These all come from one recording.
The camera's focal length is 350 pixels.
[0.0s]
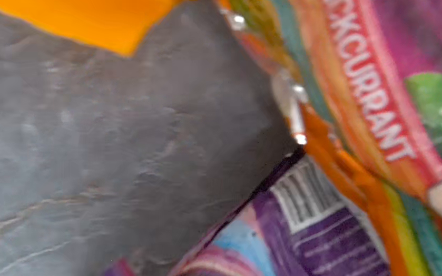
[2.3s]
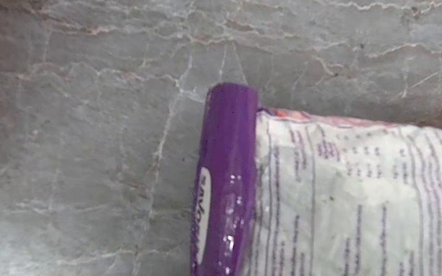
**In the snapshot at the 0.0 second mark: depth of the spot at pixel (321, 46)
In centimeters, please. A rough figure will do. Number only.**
7

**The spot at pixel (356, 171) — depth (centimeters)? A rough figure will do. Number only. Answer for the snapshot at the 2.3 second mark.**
9

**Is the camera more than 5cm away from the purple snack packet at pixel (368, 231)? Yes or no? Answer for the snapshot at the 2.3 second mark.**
yes

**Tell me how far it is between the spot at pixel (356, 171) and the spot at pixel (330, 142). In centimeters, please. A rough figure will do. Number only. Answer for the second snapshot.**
1

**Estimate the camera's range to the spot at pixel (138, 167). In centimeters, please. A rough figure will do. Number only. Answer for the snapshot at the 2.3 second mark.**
11

